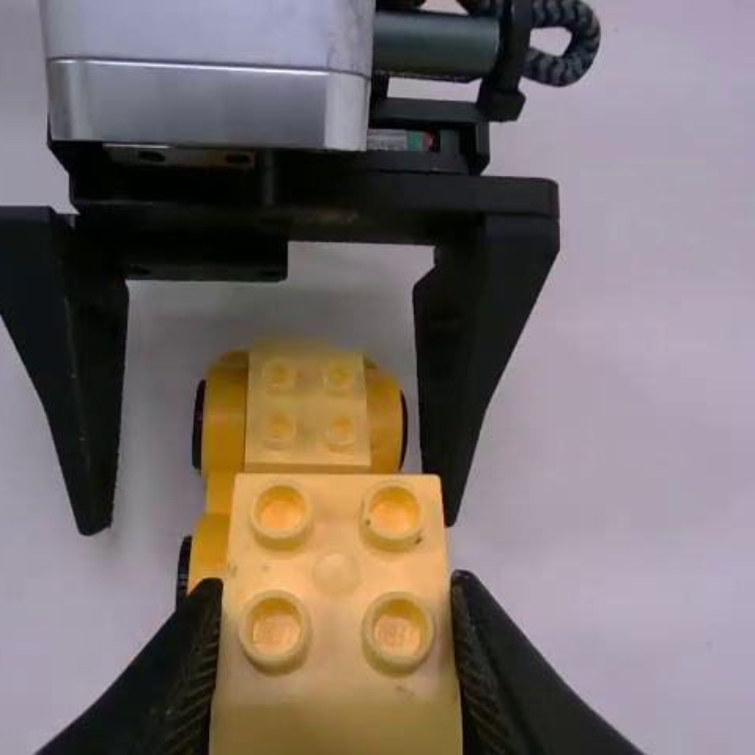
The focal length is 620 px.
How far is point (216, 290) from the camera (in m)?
0.23
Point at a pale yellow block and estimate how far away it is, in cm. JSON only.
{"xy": [337, 653], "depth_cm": 8.1}
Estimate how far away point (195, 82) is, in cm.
8.4
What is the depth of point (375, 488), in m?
0.09
